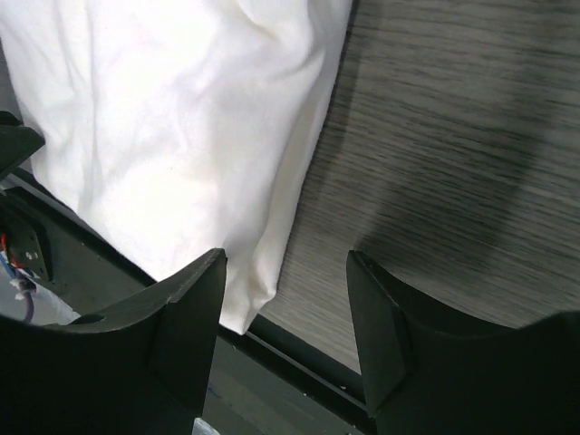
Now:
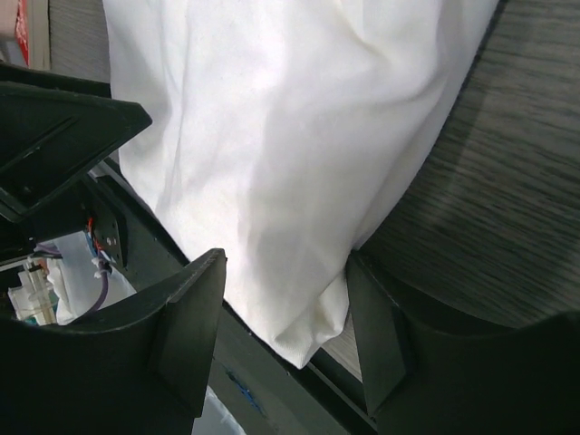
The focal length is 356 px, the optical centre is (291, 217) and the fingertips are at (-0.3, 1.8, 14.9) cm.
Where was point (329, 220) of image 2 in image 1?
[249, 188]
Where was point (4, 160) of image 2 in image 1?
out of view
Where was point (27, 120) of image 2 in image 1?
out of view
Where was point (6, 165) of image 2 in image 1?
out of view
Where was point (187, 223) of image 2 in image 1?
[113, 215]
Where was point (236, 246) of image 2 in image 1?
[167, 228]
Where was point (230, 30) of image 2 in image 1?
[133, 20]
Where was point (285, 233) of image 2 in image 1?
[210, 205]
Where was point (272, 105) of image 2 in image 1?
[181, 88]
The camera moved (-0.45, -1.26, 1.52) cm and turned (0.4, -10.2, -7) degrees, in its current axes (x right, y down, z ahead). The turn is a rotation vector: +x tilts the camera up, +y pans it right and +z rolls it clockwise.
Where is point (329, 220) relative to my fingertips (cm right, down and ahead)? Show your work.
Same point in image 1: (249, 188)
Lens distortion: small
With the camera's turn undone = (249, 188) rotated by (-0.4, 10.2, 7) degrees = (316, 190)
Disparity in y = 190 - 220 = -30 px
Pixels from centre = 190 - 217 = -27 px
Depth = (focal length * move down - pixels from centre * move ahead) / disparity = (356 * (-1.26) - (-27) * 1.52) / (-30) = (-448.56 - (-41.04)) / (-30) = -407.52 / (-30) = 13.6 cm
Right of the camera = (x - centre x) * depth / focal length = (329 - 291) * 13.6 / 356 = 1.5 cm
Down from the camera = (y - centre y) * depth / focal length = (220 - 217) * 13.6 / 356 = 0.1 cm
Offset = (right, down, depth) - fingertips = (1.5, 0.1, 13.6) - (-0.3, 1.8, 14.9) = (1.8, -1.7, -1.3) cm
Is that point where the fingertips would close? no
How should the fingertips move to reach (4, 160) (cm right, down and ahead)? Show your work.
Same point in image 1: out of view, so can't triangulate
Depth by eye ~ 17.3 cm
Right of the camera ~ -14.2 cm
Down from the camera ~ -2.8 cm
Offset = (right, down, depth) - fingertips = (-14.2, -2.8, 17.3) - (-0.3, 1.8, 14.9) = (-13.9, -4.6, 2.4) cm
Is that point where the fingertips would close? no
